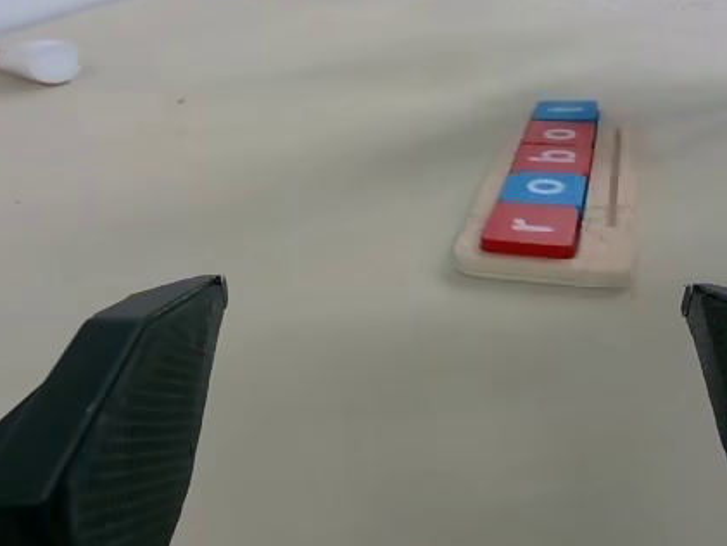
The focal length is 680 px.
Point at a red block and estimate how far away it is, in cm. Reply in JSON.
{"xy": [518, 228], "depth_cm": 24.4}
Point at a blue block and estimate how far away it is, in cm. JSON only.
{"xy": [525, 189], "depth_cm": 27.3}
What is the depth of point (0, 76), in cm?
54.7
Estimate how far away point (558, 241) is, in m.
0.234
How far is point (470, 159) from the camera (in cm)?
33.2
